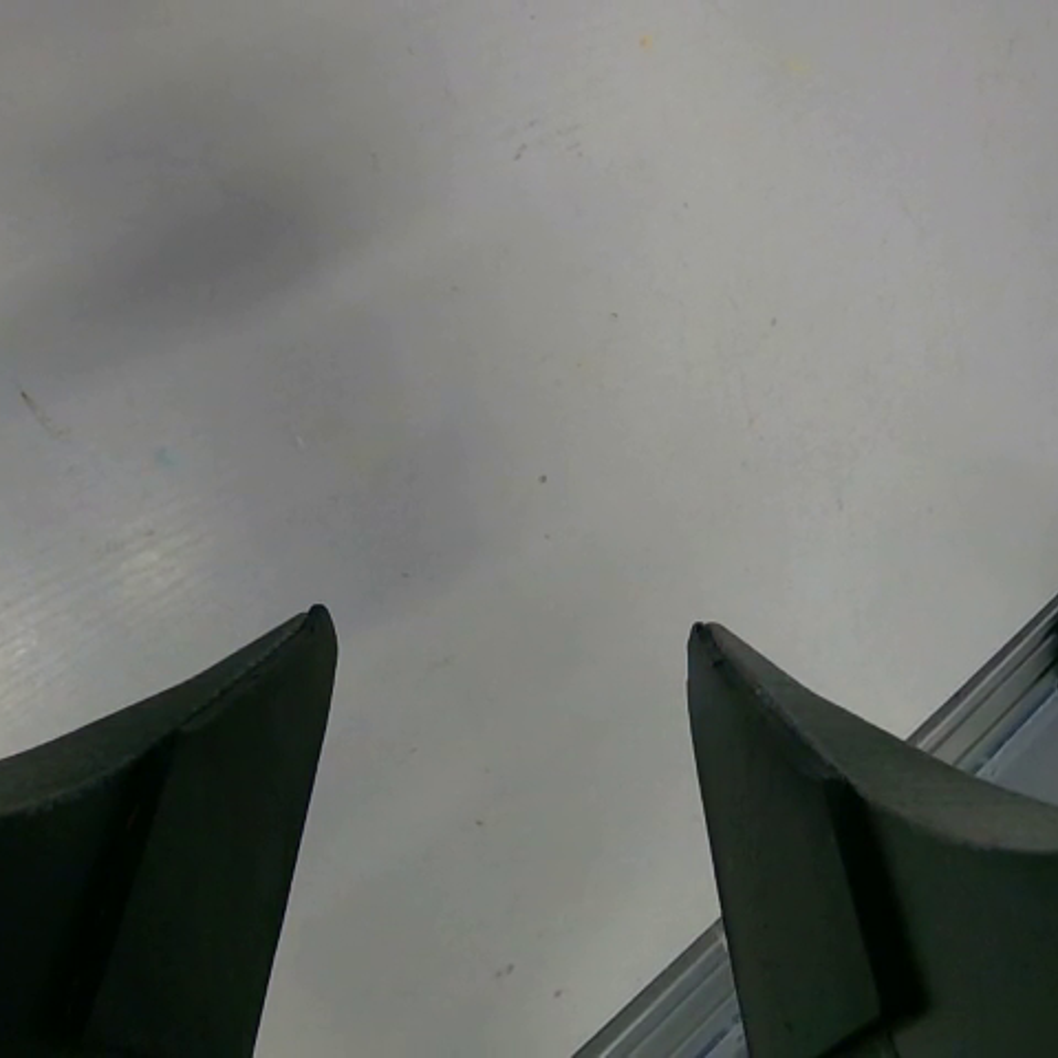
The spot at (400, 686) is 0.000 meters above the tabletop.
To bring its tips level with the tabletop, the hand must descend 0.143 meters.
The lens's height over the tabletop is 0.261 meters.
